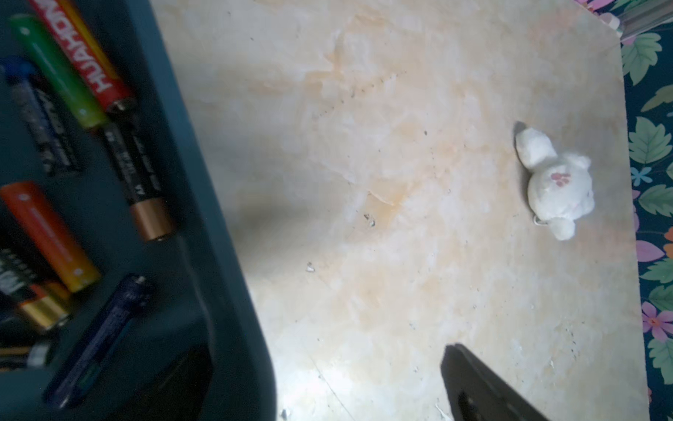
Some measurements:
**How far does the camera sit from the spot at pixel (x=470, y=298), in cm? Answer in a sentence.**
The camera is separated from the spot at pixel (x=470, y=298) by 22.0 centimeters.

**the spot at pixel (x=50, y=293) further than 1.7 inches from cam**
Yes

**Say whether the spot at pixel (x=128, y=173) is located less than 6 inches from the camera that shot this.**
Yes

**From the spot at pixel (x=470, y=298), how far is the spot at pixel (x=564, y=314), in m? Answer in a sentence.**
A string stretched from the spot at pixel (x=470, y=298) to the spot at pixel (x=564, y=314) would measure 0.178 meters.

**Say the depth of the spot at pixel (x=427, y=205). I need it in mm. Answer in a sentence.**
The spot at pixel (x=427, y=205) has a depth from the camera of 203 millimeters.

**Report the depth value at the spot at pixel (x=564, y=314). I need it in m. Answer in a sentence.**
From the lens, the spot at pixel (x=564, y=314) is about 0.297 meters away.

